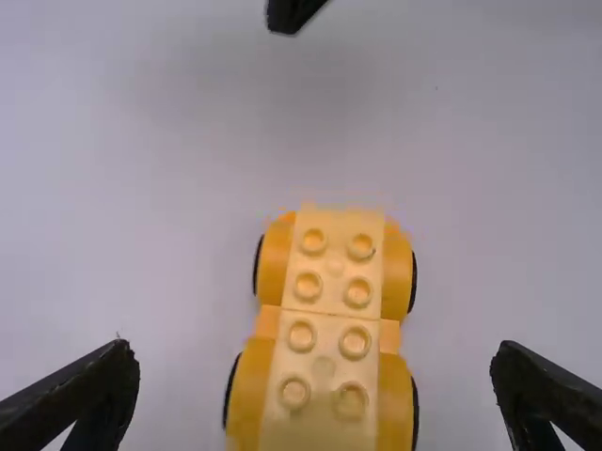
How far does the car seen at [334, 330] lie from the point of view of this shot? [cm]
about 11.7 cm
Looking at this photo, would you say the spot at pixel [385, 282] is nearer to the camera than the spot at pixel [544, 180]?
yep
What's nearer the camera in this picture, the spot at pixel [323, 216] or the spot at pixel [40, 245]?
the spot at pixel [323, 216]
